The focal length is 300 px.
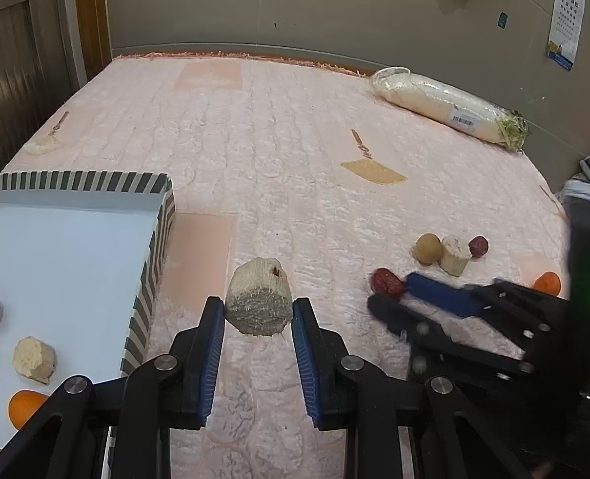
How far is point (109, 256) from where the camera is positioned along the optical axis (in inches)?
7.22

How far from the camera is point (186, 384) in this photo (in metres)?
0.071

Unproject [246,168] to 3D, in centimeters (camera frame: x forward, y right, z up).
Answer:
(27.1, -4.4, 6.6)

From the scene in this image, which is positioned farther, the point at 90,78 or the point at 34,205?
the point at 90,78

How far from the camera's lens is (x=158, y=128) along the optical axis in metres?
0.292

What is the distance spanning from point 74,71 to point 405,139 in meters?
0.692

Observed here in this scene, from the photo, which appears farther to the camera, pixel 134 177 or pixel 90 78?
pixel 90 78

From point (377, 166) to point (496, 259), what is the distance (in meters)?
0.165

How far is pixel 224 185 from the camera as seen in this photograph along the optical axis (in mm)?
251

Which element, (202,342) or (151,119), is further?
(151,119)

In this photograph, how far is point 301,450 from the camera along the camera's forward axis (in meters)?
0.134

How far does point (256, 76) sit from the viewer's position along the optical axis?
16.88 inches

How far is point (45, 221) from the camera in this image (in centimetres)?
18.6

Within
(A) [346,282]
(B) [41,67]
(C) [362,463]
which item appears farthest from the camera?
(B) [41,67]

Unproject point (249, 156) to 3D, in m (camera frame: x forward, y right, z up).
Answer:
(0.284, -0.044, 0.082)

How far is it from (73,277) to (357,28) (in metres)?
0.744

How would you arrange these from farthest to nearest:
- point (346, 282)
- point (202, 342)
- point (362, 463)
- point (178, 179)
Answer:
point (178, 179) → point (346, 282) → point (202, 342) → point (362, 463)

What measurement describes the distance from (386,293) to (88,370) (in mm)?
198

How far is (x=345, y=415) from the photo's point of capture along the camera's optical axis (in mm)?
68

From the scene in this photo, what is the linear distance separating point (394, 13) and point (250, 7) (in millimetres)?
346

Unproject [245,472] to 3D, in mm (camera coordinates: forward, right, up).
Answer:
(121, -21, -122)

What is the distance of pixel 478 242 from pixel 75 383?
306 mm

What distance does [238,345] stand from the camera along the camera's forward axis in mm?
167
